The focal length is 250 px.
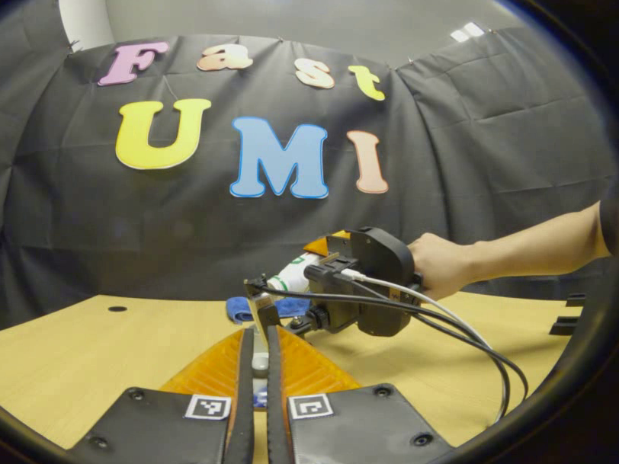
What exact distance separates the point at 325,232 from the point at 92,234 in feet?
2.744

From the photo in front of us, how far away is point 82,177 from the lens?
55.7 centimetres

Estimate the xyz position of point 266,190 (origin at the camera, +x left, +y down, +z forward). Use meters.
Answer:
(0.146, -0.161, 0.825)

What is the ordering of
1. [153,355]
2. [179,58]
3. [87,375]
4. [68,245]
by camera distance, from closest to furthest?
[87,375], [153,355], [68,245], [179,58]

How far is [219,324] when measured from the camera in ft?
1.733

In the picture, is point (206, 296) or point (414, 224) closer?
point (206, 296)

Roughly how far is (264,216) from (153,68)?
0.886 meters

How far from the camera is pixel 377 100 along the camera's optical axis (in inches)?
41.77

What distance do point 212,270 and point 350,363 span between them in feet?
1.876

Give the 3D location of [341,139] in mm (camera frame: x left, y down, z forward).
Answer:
(-146, -433, 954)

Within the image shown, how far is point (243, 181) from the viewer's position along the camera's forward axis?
793 millimetres

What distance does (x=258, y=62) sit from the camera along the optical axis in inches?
32.91

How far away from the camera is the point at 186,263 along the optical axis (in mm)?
722

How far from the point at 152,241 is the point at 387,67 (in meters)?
1.648

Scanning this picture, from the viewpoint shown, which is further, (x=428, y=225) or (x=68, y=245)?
(x=428, y=225)

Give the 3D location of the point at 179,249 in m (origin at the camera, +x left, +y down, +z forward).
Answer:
(0.415, 0.068, 0.713)

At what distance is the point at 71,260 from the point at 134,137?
1.844 ft

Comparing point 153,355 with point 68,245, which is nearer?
point 153,355

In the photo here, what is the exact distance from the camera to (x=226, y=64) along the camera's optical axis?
0.783m

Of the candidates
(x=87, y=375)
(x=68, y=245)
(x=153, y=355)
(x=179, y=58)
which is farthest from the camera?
(x=179, y=58)

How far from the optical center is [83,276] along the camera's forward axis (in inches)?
22.27

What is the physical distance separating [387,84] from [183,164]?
120.0cm

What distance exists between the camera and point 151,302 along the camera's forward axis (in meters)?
0.647
